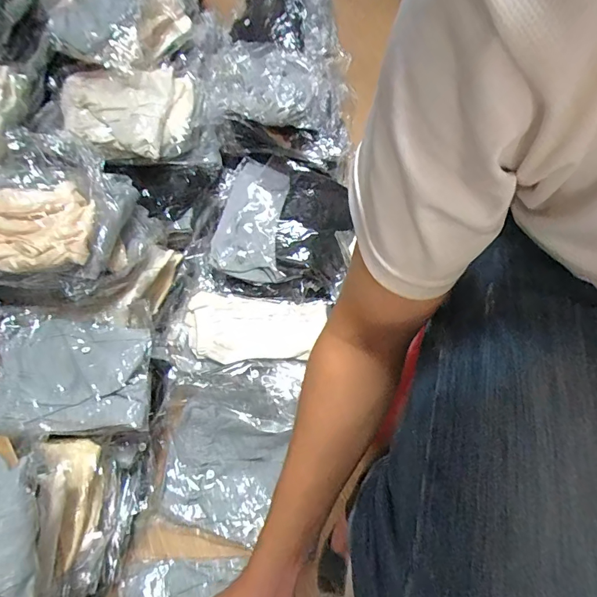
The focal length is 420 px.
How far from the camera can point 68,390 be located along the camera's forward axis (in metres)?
0.602

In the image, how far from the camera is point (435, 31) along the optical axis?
191 millimetres

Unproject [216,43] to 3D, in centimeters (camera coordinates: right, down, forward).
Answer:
(-18.5, -57.3, 95.2)

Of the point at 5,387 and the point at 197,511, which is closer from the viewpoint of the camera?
the point at 5,387

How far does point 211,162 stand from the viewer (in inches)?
35.24

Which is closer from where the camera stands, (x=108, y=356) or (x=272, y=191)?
(x=108, y=356)

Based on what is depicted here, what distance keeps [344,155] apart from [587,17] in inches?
30.17

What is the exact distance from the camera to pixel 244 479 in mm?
692

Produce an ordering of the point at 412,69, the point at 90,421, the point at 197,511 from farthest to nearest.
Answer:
the point at 197,511
the point at 90,421
the point at 412,69

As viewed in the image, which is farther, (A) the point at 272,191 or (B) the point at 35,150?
(A) the point at 272,191

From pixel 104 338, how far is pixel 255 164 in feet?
1.486

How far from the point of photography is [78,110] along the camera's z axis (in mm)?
797

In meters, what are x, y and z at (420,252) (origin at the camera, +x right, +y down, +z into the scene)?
(0.082, -0.031, 0.286)

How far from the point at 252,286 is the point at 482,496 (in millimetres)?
580

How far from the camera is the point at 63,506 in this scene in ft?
1.652

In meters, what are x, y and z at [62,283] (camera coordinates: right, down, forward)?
(-0.335, -0.021, 0.600)

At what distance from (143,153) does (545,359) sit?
2.529ft

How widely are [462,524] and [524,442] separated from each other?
0.062 metres

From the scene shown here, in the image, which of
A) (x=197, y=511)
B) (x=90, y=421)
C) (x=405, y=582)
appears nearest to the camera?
(x=405, y=582)

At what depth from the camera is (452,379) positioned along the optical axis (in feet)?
0.972

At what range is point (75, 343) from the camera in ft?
2.101

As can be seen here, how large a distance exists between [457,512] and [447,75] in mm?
228

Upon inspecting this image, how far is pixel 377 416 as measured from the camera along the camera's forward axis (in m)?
0.403
